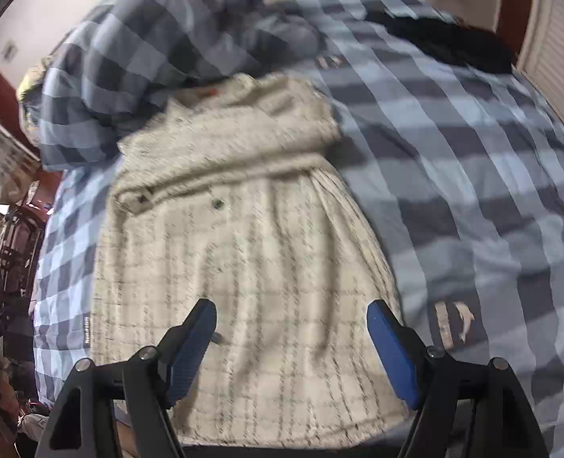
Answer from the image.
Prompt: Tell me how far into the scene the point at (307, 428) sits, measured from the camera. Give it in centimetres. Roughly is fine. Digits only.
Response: 21

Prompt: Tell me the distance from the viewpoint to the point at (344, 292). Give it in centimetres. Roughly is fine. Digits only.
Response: 26

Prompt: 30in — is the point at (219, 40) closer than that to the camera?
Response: yes

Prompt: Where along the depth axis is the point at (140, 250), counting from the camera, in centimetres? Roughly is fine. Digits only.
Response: 36

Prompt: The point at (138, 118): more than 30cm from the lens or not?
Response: yes

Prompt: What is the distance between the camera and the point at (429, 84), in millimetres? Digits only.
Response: 364

